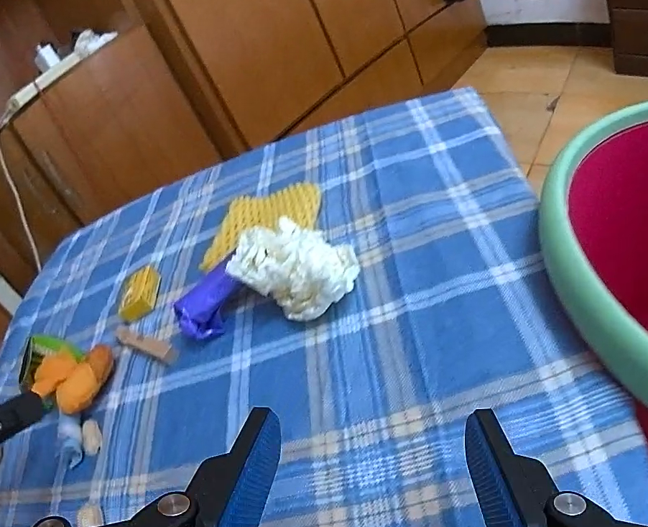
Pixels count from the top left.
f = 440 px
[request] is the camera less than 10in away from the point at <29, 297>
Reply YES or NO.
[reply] NO
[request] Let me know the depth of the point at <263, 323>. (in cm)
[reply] 26.3cm
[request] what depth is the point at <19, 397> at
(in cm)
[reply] 20.0cm
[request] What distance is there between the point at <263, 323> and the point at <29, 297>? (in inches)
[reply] 15.6in
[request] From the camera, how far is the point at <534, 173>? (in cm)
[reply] 113.2cm
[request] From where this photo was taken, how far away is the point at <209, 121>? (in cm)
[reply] 93.7cm
